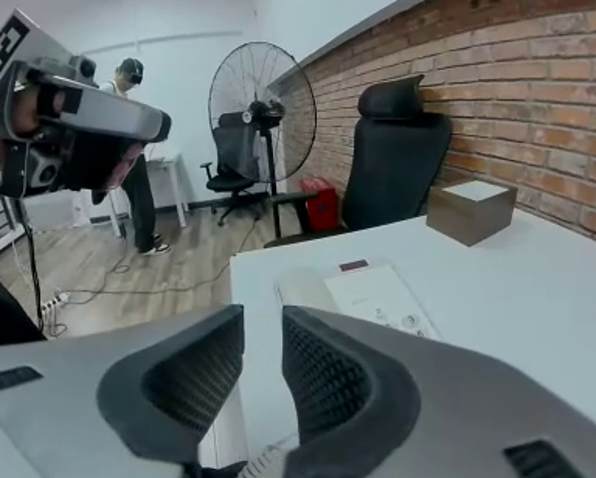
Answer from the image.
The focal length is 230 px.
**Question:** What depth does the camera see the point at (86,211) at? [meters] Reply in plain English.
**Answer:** The point at (86,211) has a depth from the camera of 2.393 meters.

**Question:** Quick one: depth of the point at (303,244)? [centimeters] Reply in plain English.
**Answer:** The distance from the camera to the point at (303,244) is 52.3 centimeters.

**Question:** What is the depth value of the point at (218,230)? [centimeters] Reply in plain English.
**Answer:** In this image, the depth of the point at (218,230) is roughly 228.4 centimeters.

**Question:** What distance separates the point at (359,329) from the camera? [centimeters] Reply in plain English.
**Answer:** Relative to the camera, the point at (359,329) sits at a depth of 9.0 centimeters.

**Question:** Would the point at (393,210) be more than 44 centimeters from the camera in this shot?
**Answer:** Yep.

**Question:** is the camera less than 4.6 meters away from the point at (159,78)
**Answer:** Yep.

